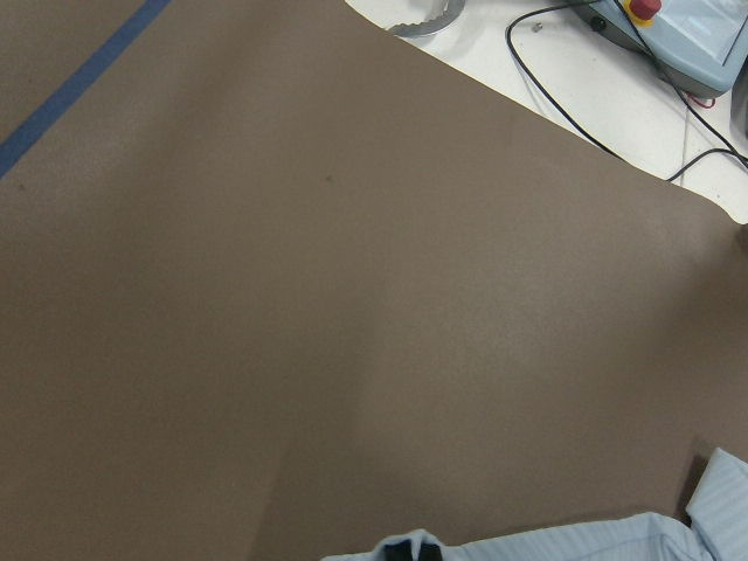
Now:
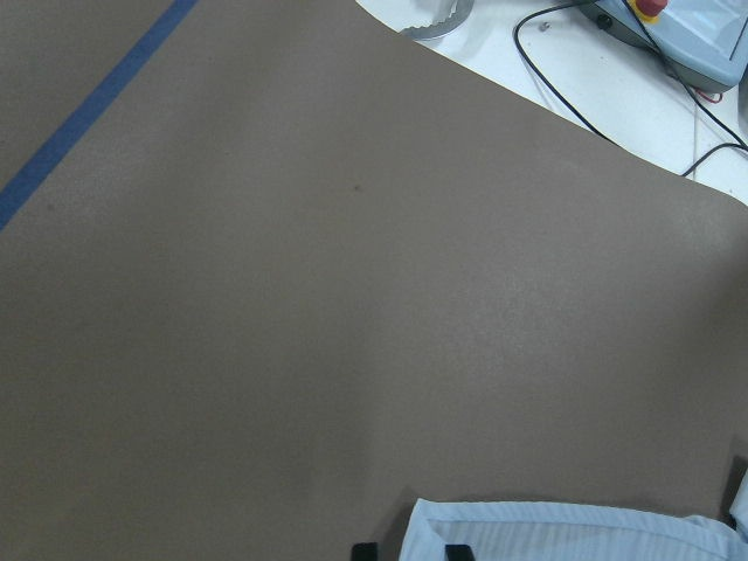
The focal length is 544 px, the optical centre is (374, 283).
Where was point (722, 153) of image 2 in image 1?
[712, 158]
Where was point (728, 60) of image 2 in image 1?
[721, 65]
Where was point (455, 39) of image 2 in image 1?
[446, 37]
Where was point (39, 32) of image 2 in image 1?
[20, 16]
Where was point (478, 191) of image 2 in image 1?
[452, 186]
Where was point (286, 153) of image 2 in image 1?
[261, 142]
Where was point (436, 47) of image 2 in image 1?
[425, 45]
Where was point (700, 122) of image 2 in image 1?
[691, 126]
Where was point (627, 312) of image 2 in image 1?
[594, 310]
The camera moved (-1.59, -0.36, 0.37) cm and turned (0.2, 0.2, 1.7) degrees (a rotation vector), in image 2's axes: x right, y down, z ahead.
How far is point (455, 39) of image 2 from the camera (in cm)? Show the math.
Match in image 1: (446, 37)
Lens distortion: small
Corrected for the turn = (446, 37) rotated by (-0.2, -0.2, -1.7) degrees = (437, 37)
Disparity in x = 437 - 455 = -18 px
Pixels from centre = 437 - 374 = 63 px
Depth = (focal length × move right - pixels from centre × move ahead) / disparity = (544 × (-1.59) - 63 × 0.37) / (-18) = (-864.96 - 23.31) / (-18) = -888.27 / (-18) = 49.3 cm
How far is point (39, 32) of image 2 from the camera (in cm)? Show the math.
Match in image 1: (20, 16)
Lens distortion: small
Corrected for the turn = (20, 16) rotated by (-0.2, -0.2, -1.7) degrees = (10, 28)
Disparity in x = 10 - 39 = -29 px
Pixels from centre = 10 - 374 = -364 px
Depth = (focal length × move right - pixels from centre × move ahead) / disparity = (544 × (-1.59) - (-364) × 0.37) / (-29) = (-864.96 - (-134.68)) / (-29) = -730.28 / (-29) = 25.2 cm
